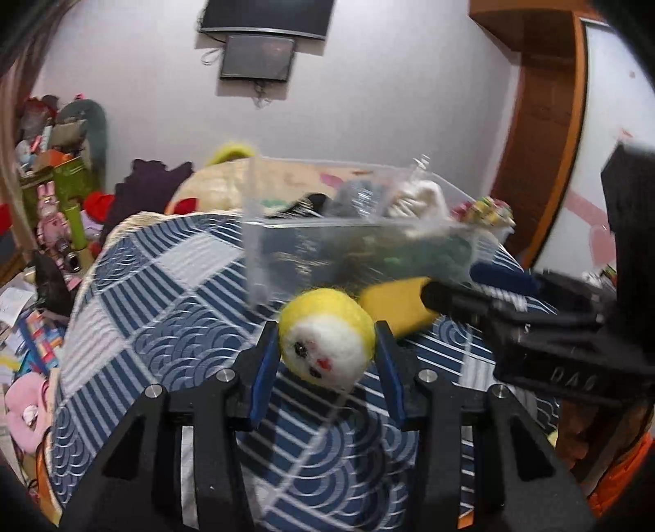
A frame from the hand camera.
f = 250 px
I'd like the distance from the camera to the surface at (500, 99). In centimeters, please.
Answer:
approx. 148.4 cm
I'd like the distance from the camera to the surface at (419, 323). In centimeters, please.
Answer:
approx. 16.3 cm
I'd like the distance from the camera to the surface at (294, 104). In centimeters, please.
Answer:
approx. 126.1 cm
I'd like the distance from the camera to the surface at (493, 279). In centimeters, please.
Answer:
approx. 15.8 cm
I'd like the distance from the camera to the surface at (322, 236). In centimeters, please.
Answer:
approx. 16.2 cm
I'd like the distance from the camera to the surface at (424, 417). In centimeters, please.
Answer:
approx. 6.1 cm
